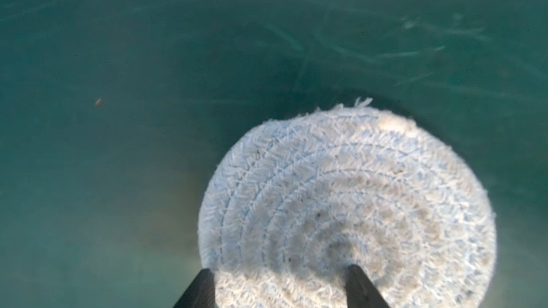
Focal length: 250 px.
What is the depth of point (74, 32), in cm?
8.9
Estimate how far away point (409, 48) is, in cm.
8.4
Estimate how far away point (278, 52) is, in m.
0.087
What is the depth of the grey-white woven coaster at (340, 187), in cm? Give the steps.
Actual span ≈ 10.7 cm
Edge pixels: (199, 218), (494, 218)
Span in pixels = 494 - 199 = 295 px
Depth = focal length * actual span / span in pixels = 250 * 10.7 / 295 = 9.1 cm
